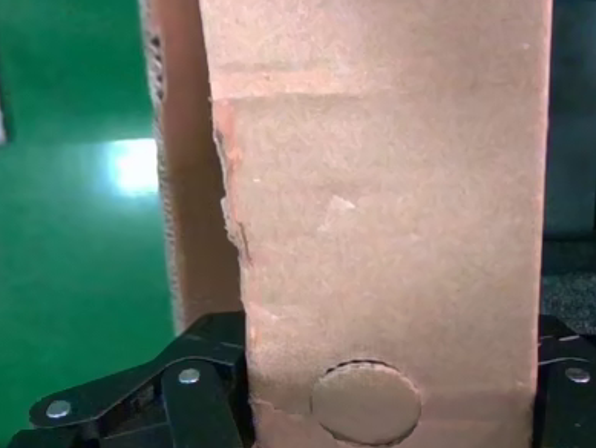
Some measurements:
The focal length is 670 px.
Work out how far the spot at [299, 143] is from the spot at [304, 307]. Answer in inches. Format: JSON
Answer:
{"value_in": 1.2}
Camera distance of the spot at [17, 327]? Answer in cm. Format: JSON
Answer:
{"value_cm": 173.5}
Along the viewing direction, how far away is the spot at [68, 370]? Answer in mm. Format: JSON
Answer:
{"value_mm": 1724}
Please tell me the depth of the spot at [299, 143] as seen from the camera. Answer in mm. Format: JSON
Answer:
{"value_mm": 115}
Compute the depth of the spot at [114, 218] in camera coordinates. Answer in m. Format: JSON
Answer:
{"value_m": 1.582}
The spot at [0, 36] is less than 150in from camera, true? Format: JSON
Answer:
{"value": true}
